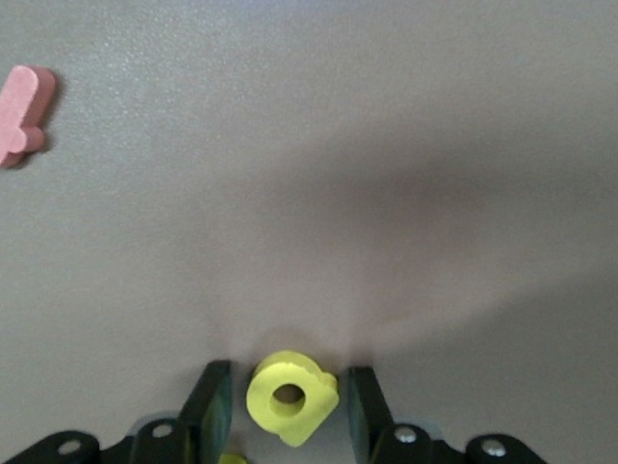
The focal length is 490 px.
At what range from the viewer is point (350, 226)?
0.476 ft

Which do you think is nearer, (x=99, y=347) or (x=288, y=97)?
(x=288, y=97)

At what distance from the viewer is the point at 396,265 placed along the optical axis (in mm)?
147

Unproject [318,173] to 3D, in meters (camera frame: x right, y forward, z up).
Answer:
(0.003, 0.142, 0.017)

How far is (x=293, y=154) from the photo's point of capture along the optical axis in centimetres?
14.2

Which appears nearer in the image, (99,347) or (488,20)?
(488,20)

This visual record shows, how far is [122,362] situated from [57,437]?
0.044 meters

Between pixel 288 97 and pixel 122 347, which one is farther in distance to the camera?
pixel 122 347

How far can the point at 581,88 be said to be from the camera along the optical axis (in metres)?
0.131

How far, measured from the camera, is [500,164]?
0.138 meters

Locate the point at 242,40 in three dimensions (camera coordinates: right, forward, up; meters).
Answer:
(-0.019, 0.136, 0.054)

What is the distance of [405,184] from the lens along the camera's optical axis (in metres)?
0.141

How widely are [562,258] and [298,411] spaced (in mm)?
91

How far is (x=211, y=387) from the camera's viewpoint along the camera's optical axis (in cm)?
14.5

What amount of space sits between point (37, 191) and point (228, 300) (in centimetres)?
6.6

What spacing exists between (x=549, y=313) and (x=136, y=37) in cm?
14.5

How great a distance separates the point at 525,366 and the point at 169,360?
0.111 m

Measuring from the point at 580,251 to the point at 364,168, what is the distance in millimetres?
68

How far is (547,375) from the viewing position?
151 mm

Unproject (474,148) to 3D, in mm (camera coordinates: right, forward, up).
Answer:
(47, 137, 24)

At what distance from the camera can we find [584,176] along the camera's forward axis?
0.137 metres
